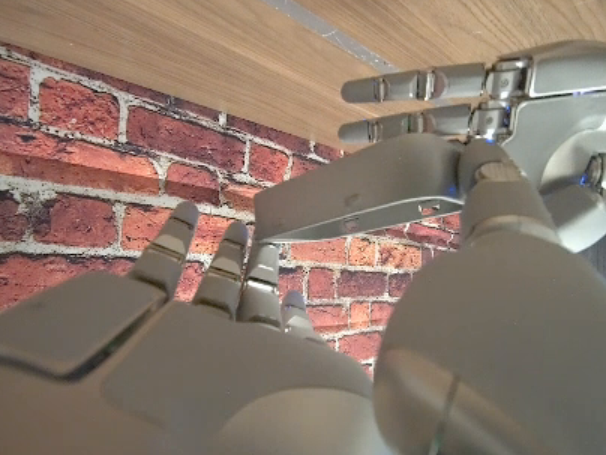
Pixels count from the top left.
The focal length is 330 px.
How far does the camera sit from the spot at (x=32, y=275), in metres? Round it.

The camera is 0.40 m from the spot at (x=32, y=275).

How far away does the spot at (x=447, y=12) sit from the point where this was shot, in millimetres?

Roughly 325 mm.

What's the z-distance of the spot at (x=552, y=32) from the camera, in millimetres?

About 344 mm.

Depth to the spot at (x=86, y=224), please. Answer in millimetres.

It's 435 mm away.

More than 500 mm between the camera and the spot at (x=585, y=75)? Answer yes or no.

no

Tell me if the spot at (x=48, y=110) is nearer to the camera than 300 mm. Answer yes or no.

no

